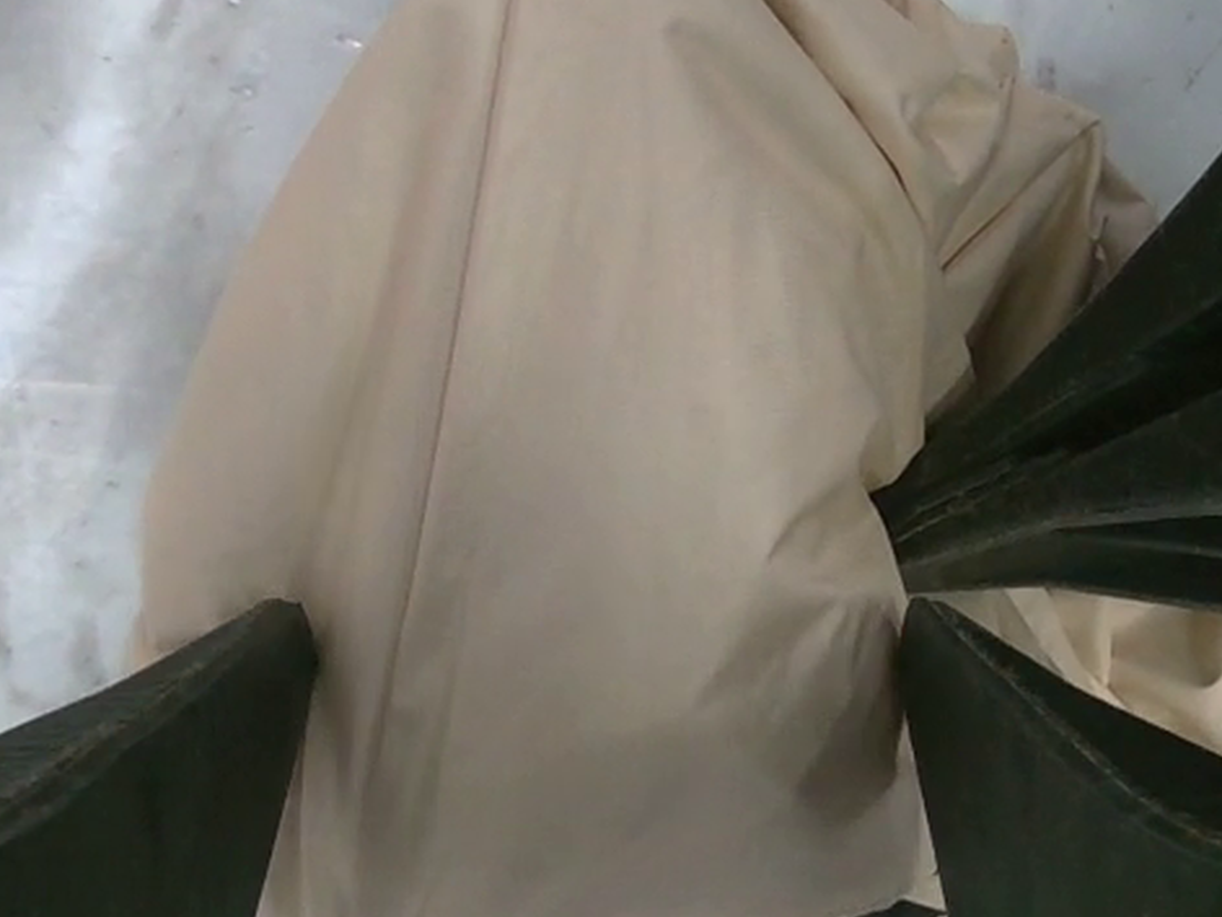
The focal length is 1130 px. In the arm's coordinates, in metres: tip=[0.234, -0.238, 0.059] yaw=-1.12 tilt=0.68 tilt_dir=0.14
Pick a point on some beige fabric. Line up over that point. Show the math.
Beige fabric: at (689, 185)
Going straight down, the gripper lands at: (603, 626)
Offset right in the image ≈ 0.007 m
Offset up in the image ≈ 0.056 m
Image right, in the arm's axes = (cos(yaw), sin(yaw)) = (cos(-1.12), sin(-1.12)) = (0.436, -0.900)
Image up, in the arm's axes = (-sin(yaw), cos(yaw)) = (0.900, 0.436)
Move = offset right × image right + offset up × image up = 0.007 × (0.436, -0.900) + 0.056 × (0.900, 0.436) = (0.053, 0.018) m
New position = tip + move = (0.234, -0.238) + (0.053, 0.018) = (0.287, -0.220) m
Length of the move = √(0.053² + 0.018²) = 0.056 m
Already lined up (within 0.02 m)? 0.056 ≥ 0.02, so no
